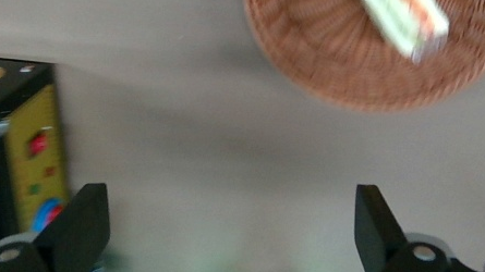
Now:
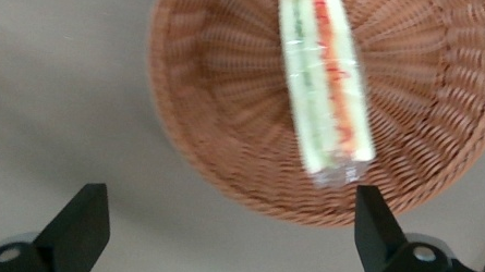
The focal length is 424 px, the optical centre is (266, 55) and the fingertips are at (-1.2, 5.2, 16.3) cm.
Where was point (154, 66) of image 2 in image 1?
[257, 29]
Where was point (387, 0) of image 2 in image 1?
out of view
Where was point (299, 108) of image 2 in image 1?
[381, 13]
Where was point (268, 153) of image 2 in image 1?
[364, 65]
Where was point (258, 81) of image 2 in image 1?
[337, 12]
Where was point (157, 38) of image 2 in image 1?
[253, 7]
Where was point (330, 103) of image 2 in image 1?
[403, 1]
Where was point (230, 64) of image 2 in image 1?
[311, 8]
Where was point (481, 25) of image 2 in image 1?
out of view
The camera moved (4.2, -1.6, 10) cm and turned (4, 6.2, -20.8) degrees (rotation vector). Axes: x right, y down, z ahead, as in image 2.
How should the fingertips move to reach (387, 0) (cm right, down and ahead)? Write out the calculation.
In image 1: out of view, so can't triangulate
Estimated depth ≈ 36.3 cm
Right of the camera = (x - centre x) · depth / focal length = (387 - 266) · 36.3 / 424 = 10.4 cm
Down from the camera = (y - centre y) · depth / focal length = (0 - 55) · 36.3 / 424 = -4.7 cm
From the fingertips = (right, down, depth) - fingertips = (10.4, -4.7, 36.3) - (-1.2, 5.2, 16.3) = (11.6, -9.9, 20.0) cm
If I closed now, would that point be between the fingertips? no
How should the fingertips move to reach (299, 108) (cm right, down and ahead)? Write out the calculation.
In image 1: (381, 13)
Lens distortion: small
With the camera's turn undone = (381, 13) rotated by (-4, -6.2, 20.8) degrees = (336, 77)
Disparity in x = 336 - 299 = 37 px
Pixels from centre = 336 - 266 = 70 px
Depth = (focal length · move right - pixels from centre · move ahead) / disparity = (424 · 4.2 - 70 · 10) / 37 = (1780.8 - 700) / 37 = 1080.8 / 37 = 29.2 cm
Right of the camera = (x - centre x) · depth / focal length = (299 - 266) · 29.2 / 424 = 2.3 cm
Down from the camera = (y - centre y) · depth / focal length = (108 - 55) · 29.2 / 424 = 3.6 cm
From the fingertips = (right, down, depth) - fingertips = (2.3, 3.6, 29.2) - (-1.2, 5.2, 16.3) = (3.5, -1.6, 12.9) cm
If I closed now, would that point be between the fingertips? no
